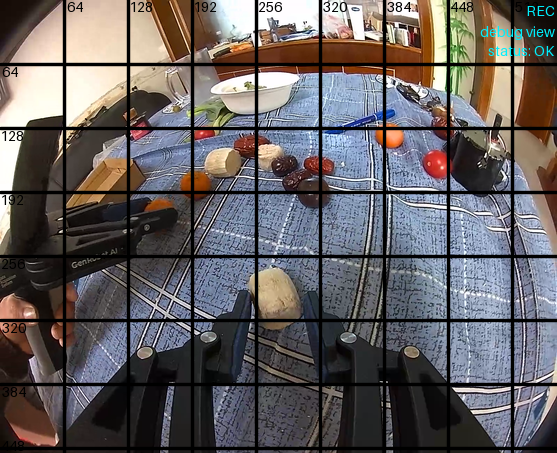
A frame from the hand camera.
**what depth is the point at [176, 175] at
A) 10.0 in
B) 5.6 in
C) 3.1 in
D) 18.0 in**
A) 10.0 in

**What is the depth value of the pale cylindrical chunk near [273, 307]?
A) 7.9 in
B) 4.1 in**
B) 4.1 in

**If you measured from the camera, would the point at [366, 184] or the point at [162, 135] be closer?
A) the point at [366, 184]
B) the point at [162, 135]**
A) the point at [366, 184]

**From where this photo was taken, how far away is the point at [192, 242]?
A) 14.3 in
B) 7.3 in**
B) 7.3 in

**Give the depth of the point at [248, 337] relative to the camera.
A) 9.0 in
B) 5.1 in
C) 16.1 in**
B) 5.1 in

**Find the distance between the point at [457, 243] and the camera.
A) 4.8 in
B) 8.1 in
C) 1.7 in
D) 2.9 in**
A) 4.8 in

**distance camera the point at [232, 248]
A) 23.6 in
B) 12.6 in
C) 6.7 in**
C) 6.7 in

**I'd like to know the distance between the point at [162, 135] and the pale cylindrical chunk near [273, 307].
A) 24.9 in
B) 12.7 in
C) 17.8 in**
C) 17.8 in

